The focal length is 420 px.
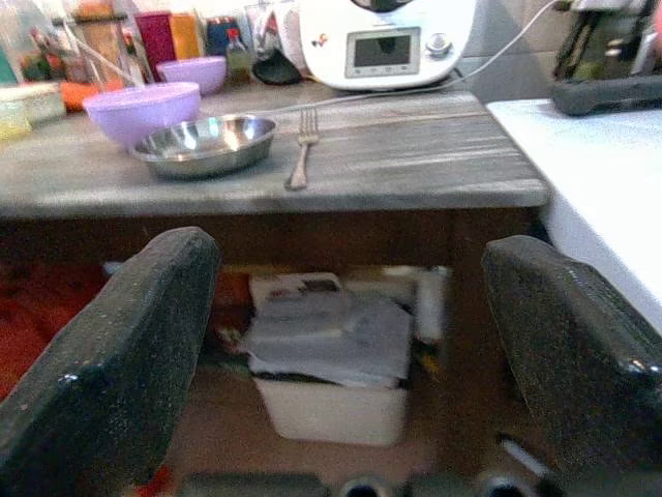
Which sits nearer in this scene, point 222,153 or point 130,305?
point 130,305

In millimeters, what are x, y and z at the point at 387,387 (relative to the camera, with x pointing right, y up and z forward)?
(100, -252, 736)

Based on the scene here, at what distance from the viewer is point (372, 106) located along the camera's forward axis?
0.589 meters

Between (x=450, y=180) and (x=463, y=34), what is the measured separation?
1.264ft

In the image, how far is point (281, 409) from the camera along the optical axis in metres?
0.830

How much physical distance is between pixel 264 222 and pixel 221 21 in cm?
63.7

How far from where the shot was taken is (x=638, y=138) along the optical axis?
0.385 metres

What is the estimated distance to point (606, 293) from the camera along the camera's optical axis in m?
0.069

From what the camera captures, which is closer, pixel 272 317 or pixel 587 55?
pixel 587 55

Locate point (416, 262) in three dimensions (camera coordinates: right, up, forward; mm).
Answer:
(76, -17, 373)

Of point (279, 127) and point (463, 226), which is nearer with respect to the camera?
point (463, 226)

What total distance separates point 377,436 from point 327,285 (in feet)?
1.027

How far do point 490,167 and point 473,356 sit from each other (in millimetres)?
195

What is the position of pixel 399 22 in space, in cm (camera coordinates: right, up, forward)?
(10.5, 33.5, 63.3)

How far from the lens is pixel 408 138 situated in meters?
0.448

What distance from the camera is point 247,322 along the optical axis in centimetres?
101.6

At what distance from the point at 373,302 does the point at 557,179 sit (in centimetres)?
58.2

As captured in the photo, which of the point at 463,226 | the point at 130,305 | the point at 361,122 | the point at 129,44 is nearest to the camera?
the point at 130,305

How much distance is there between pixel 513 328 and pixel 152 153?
0.423 m

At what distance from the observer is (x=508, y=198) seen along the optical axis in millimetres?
316

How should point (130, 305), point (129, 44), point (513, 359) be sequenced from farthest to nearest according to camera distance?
1. point (129, 44)
2. point (513, 359)
3. point (130, 305)

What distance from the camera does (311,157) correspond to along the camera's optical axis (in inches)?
16.48

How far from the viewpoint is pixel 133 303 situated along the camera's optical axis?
0.218ft
